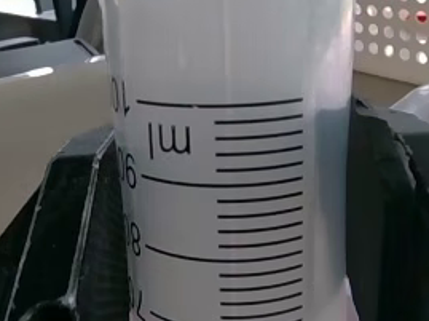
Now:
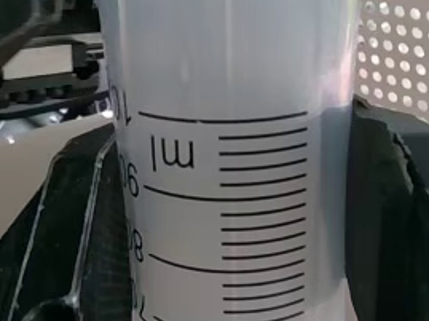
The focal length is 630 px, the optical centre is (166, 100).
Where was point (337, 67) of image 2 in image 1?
moved
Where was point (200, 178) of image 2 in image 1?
moved
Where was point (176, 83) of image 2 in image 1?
moved
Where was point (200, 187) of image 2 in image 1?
moved
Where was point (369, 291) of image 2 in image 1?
on the gripper
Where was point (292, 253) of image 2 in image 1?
moved
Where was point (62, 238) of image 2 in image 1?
on the gripper
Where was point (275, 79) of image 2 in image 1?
moved
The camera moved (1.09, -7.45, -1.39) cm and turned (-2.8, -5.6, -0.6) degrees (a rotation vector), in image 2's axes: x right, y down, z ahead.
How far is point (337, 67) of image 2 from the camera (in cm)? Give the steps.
Same point in image 1: it moved, so can't triangulate
Depth: about 8.0 cm
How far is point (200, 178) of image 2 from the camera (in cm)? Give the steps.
Same point in image 1: it moved, so can't triangulate
Depth: about 8.0 cm
